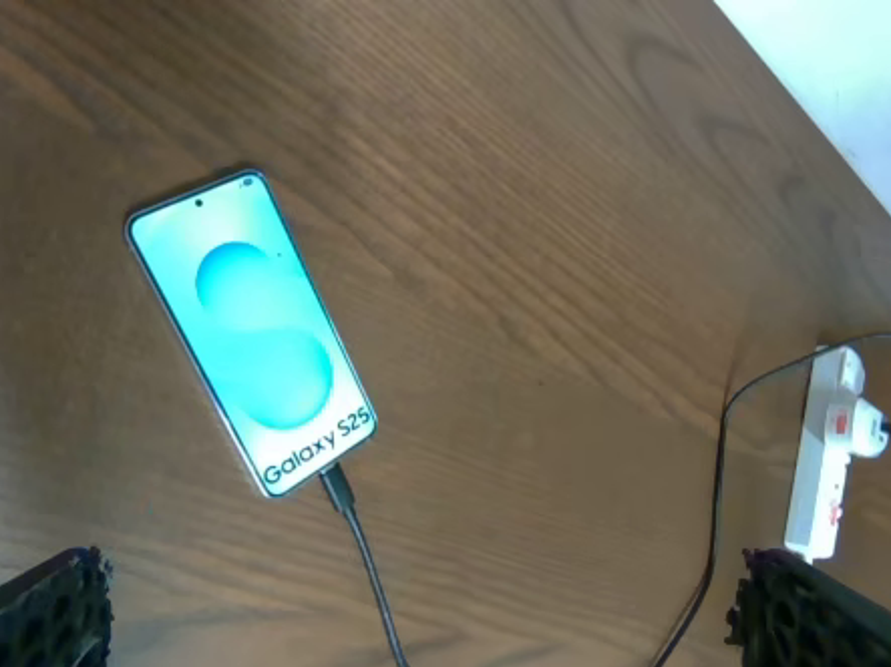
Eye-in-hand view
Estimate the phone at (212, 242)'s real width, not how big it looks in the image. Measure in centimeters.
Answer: around 6.7 cm
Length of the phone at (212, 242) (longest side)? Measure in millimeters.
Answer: around 144 mm
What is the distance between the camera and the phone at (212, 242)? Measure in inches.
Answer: around 11.7 in
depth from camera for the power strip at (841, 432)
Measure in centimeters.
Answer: around 60.3 cm
